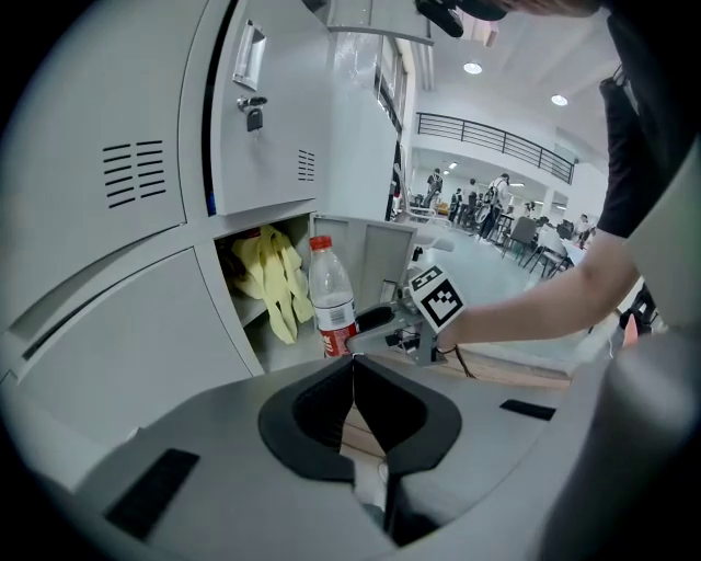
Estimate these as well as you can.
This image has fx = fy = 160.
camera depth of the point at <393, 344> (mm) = 239
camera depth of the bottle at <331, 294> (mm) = 236
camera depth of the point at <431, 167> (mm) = 4485
